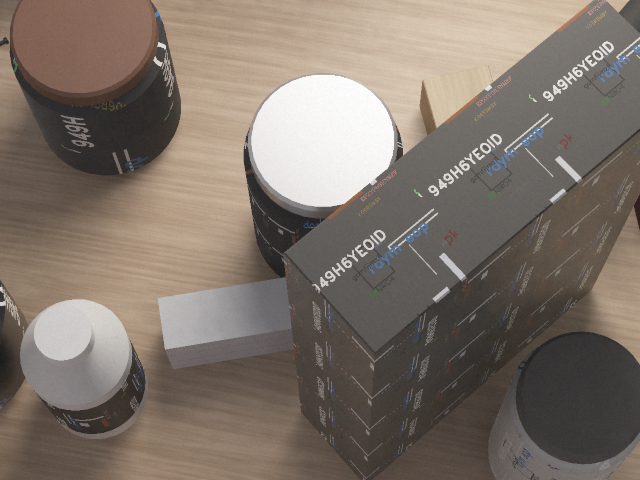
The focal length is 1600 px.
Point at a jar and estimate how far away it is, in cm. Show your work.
Pixel: (313, 156)
Opposite edges: (252, 211), (370, 89)
Apparent span = sqrt((370 - 252)**2 + (211 - 89)**2) = 170 px
Physical span ~ 9.7 cm
Distance = focal length * physical span / apparent span = 1600 * 9.7 / 170 = 91.3 cm
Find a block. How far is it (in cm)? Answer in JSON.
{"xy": [226, 323], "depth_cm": 91.5}
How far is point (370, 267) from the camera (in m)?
0.66
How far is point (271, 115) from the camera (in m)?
0.85
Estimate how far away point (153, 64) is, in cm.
90.7
